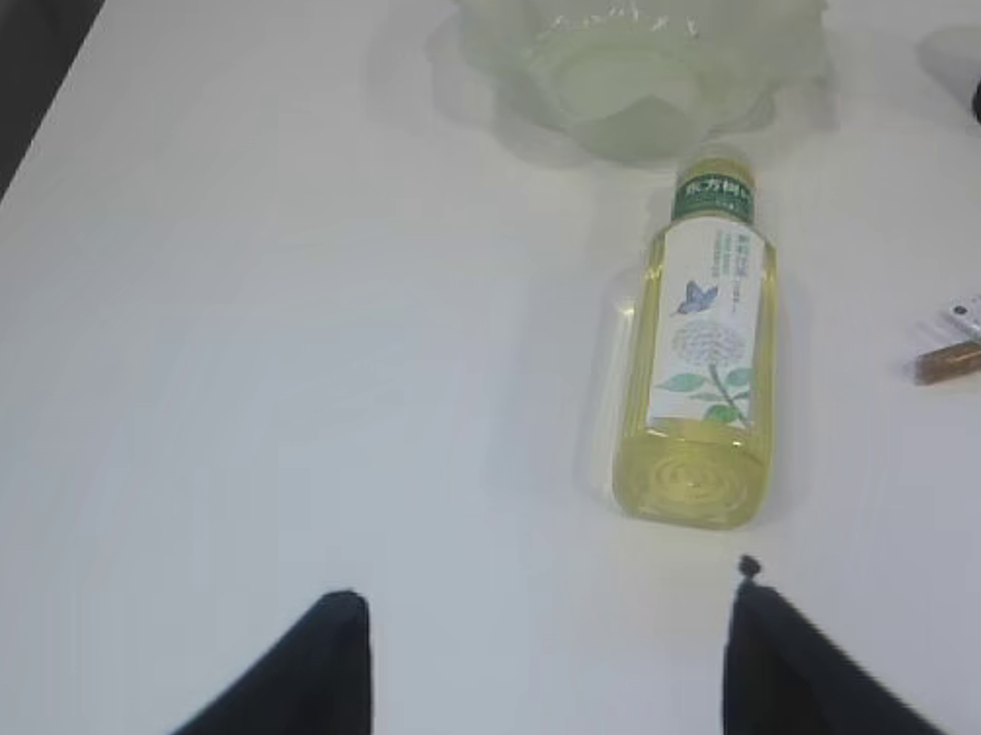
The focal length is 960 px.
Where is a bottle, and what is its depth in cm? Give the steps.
Location: (695, 346)
Opposite edges: (633, 331), (775, 351)
Span in pixels = sqrt((775 - 633)^2 + (351 - 331)^2) = 143 px
Physical span: about 5.9 cm
Distance = focal length * physical span / span in pixels = 960 * 5.9 / 143 = 39.6 cm
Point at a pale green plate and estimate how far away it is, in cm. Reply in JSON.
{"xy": [632, 49], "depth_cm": 61.9}
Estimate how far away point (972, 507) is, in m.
0.410
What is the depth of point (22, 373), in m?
0.450
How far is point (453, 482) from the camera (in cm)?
41.4
